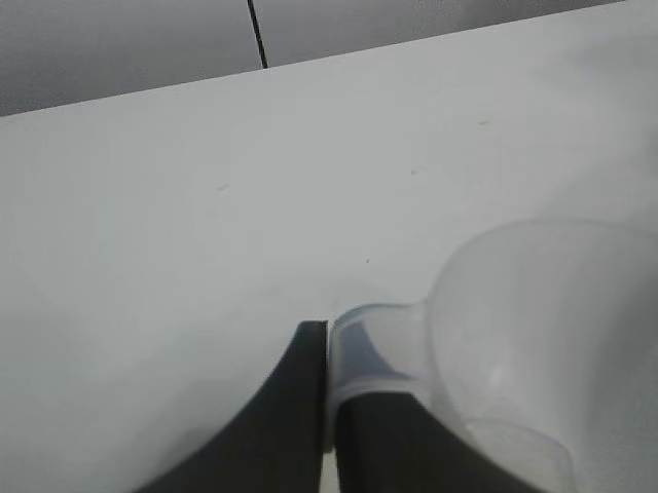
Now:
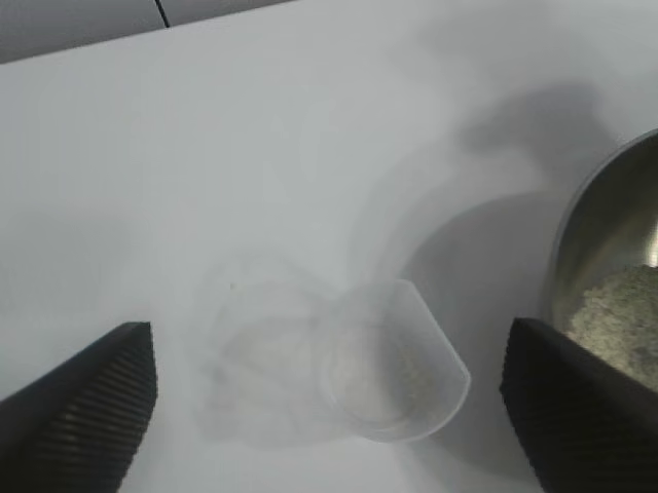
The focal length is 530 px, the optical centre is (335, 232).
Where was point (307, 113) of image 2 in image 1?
[440, 136]
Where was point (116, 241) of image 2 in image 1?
[168, 268]
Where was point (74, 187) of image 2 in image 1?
[136, 210]
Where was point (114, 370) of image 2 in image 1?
on the gripper
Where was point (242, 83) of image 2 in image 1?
[357, 113]
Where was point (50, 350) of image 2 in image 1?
[33, 404]
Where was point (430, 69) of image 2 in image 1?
[608, 90]
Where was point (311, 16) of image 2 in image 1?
[444, 57]
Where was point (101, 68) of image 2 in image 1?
[201, 107]
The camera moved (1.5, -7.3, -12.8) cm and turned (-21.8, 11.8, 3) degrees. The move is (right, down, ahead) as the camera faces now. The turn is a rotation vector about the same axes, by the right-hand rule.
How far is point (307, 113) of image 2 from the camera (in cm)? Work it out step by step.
In image 1: (440, 136)
Lens distortion: small
Without the rotation = (440, 136) rotated by (21.8, -11.8, -3) degrees = (324, -99)
Shift in y = -99 - 113 = -212 px
Pixels from centre = -99 - 232 = -331 px
Depth = (focal length * move down - pixels from centre * move ahead) / shift = (530 * (-7.3) - (-331) * (-12.8)) / (-212) = (-3869 - 4236.8) / (-212) = -8105.8 / (-212) = 38.2 cm
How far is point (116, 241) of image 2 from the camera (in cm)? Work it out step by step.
In image 1: (168, 268)
Lens distortion: small
Without the rotation = (168, 268) rotated by (21.8, -11.8, -3) degrees = (22, 67)
Shift in y = 67 - 241 = -174 px
Pixels from centre = 67 - 232 = -165 px
Depth = (focal length * move down - pixels from centre * move ahead) / shift = (530 * (-7.3) - (-165) * (-12.8)) / (-174) = (-3869 - 2112) / (-174) = -5981 / (-174) = 34.4 cm
